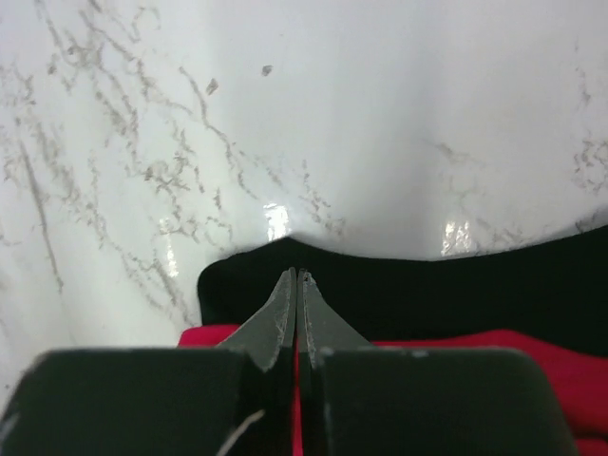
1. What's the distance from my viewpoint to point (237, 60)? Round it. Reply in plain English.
The depth of point (237, 60) is 6 in.
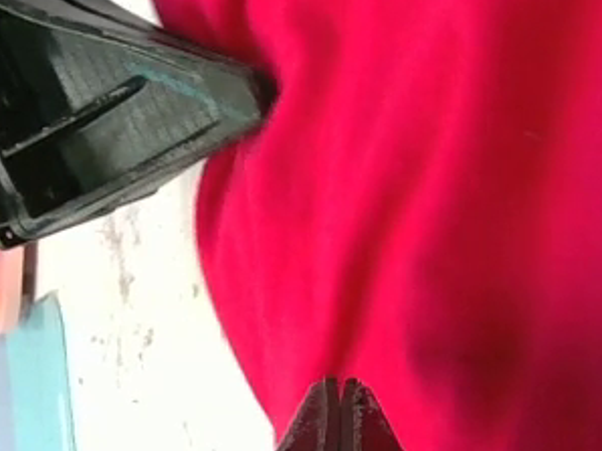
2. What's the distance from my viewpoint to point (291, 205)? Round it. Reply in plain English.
The depth of point (291, 205) is 8 in.
